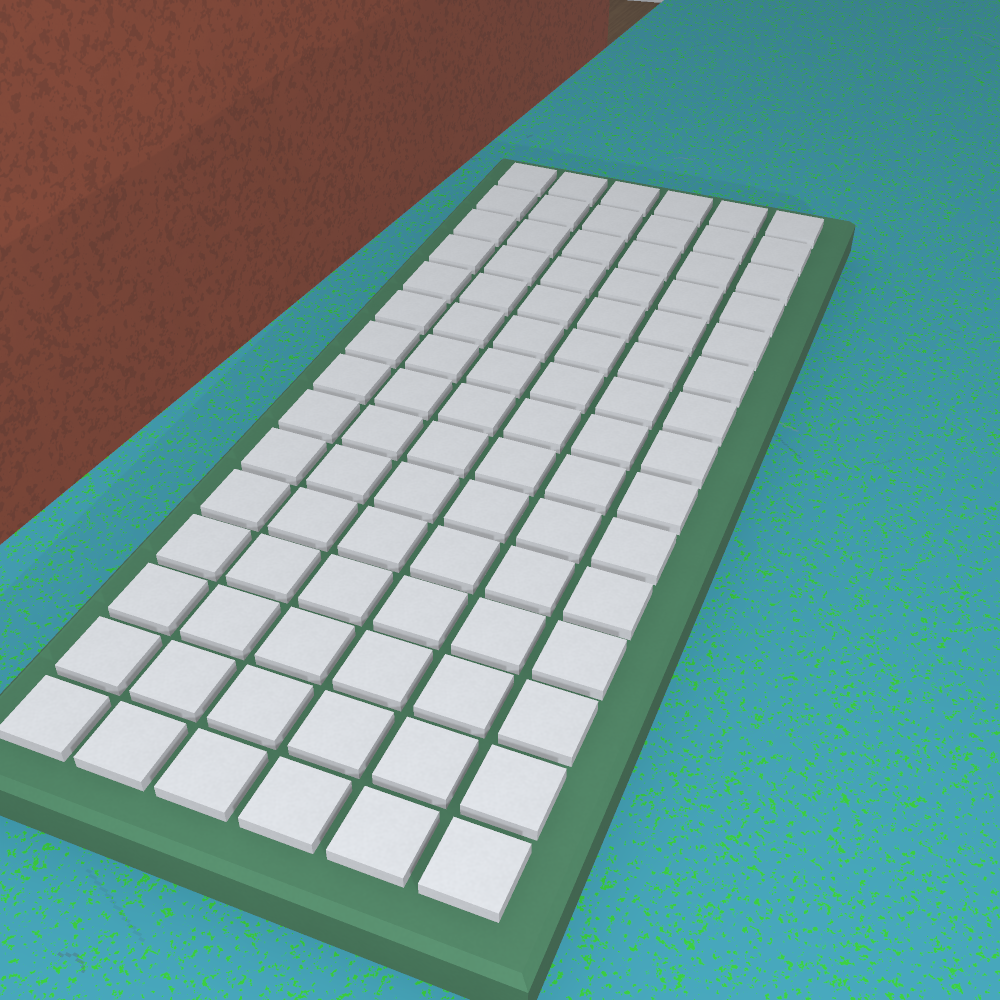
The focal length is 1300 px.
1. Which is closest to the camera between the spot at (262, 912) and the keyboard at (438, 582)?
The spot at (262, 912).
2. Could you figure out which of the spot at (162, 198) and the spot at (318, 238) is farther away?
The spot at (318, 238).
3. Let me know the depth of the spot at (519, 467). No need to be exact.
~0.33 m.
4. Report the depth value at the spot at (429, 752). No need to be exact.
~0.26 m.
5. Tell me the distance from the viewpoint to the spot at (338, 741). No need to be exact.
~0.26 m.
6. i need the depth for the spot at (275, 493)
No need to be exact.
~0.32 m.
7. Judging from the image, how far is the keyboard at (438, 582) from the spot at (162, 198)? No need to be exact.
~0.55 m.
